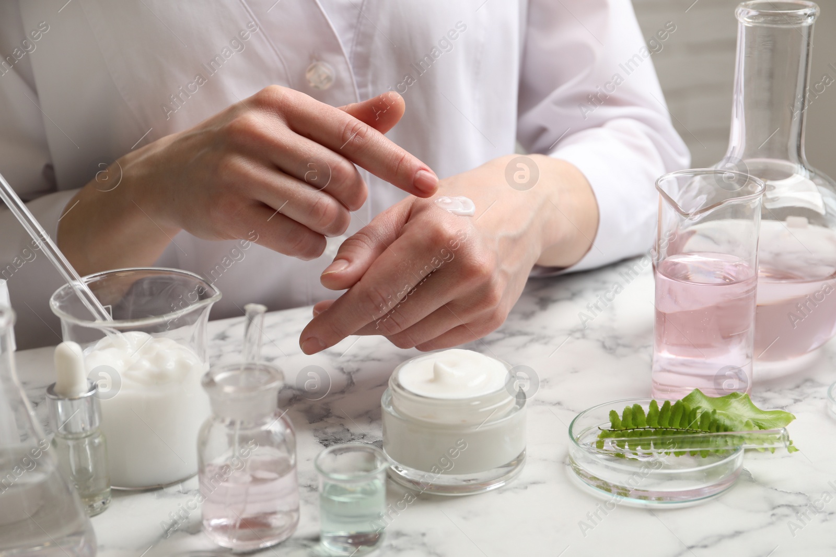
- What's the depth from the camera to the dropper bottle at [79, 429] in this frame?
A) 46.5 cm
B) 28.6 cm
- A)
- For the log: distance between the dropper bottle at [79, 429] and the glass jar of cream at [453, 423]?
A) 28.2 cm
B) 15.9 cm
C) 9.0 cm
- B)
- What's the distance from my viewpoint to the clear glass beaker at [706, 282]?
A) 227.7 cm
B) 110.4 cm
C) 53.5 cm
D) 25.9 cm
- C)
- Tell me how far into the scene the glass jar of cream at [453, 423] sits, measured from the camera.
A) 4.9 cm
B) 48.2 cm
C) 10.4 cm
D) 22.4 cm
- B)
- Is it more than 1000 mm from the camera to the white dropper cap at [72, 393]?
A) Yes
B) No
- B)
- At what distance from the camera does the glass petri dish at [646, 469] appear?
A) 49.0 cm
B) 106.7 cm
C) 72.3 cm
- A)
